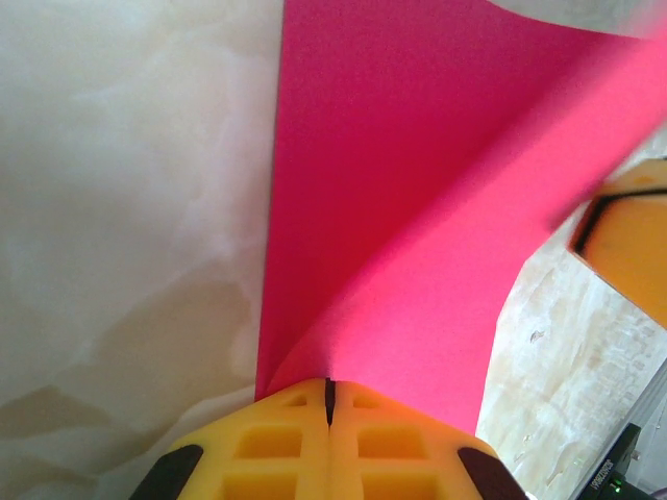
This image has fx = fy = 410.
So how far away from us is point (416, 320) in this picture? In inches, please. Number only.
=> 4.3
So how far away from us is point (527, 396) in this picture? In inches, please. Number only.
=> 7.6
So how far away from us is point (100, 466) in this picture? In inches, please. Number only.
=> 2.6
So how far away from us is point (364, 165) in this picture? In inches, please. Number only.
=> 3.2
